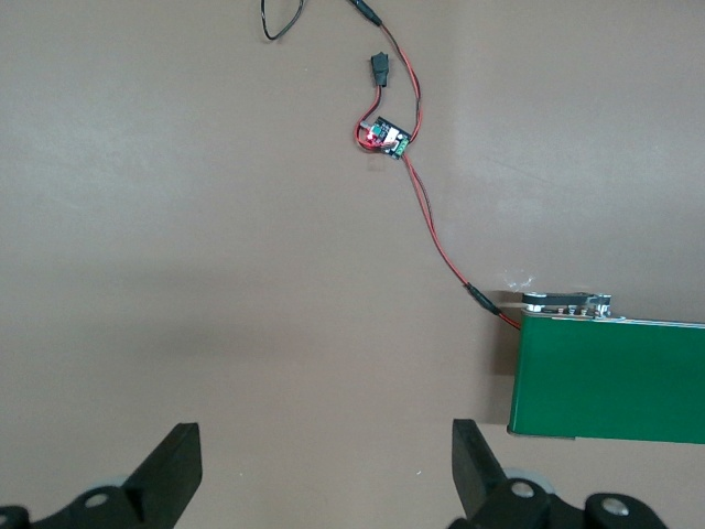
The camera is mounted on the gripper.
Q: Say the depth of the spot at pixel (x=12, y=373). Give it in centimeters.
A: Approximately 57.3 cm
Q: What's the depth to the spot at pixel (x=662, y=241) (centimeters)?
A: Approximately 56.6 cm
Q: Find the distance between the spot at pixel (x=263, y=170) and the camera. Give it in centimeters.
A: Approximately 54.6 cm
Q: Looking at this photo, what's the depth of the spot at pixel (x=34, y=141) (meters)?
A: Approximately 0.537 m
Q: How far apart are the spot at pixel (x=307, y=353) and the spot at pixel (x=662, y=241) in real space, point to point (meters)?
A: Approximately 0.498 m
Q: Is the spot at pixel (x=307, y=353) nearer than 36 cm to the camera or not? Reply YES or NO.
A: NO
